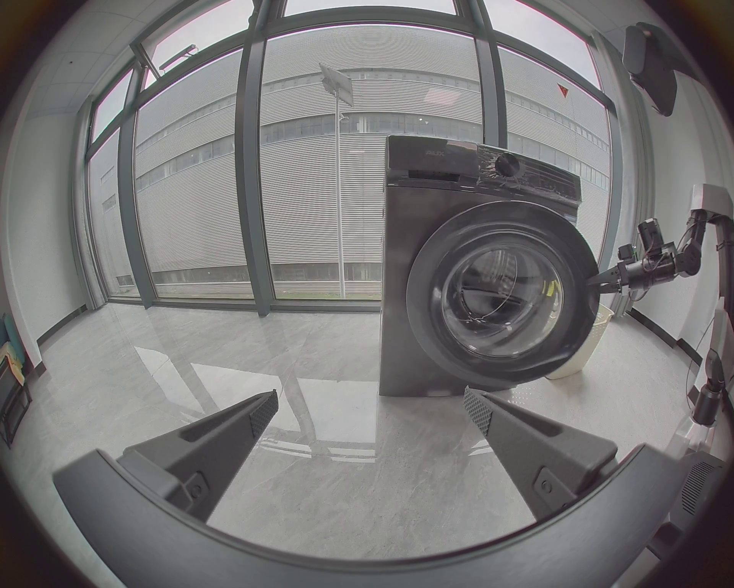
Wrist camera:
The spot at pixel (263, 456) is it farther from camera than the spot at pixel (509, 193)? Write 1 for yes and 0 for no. 1
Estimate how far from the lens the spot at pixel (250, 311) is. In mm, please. 1342 millimetres
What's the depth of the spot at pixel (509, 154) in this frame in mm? 342 millimetres
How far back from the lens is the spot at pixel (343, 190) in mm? 1093 millimetres
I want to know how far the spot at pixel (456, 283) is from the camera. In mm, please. 503 millimetres
